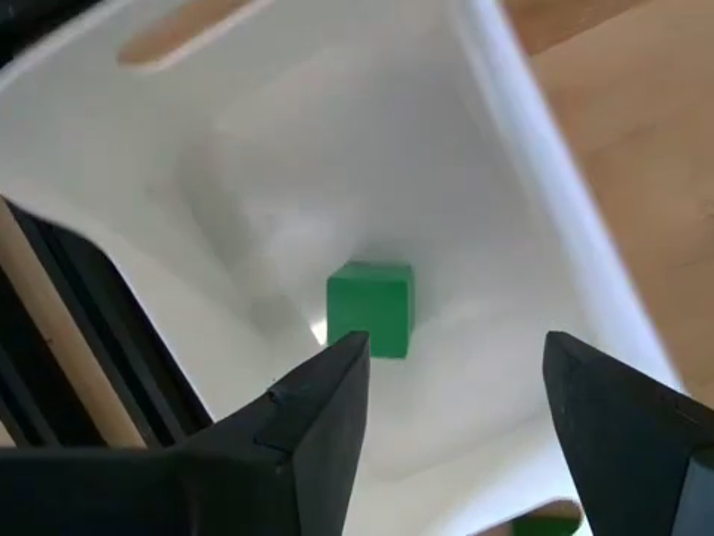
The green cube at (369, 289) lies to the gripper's left.
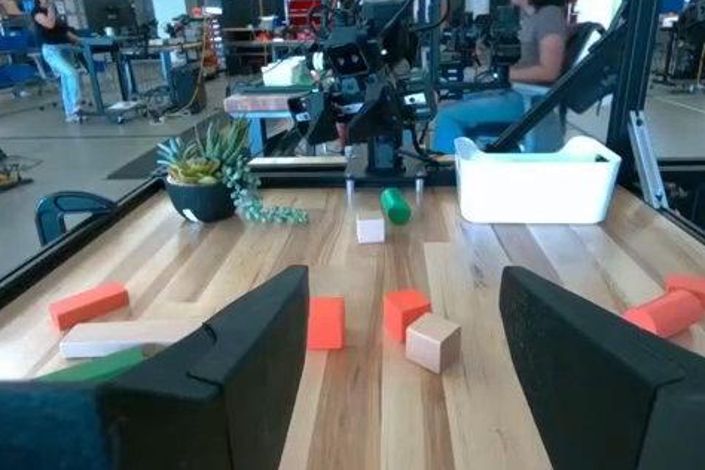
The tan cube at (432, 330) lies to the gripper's right.
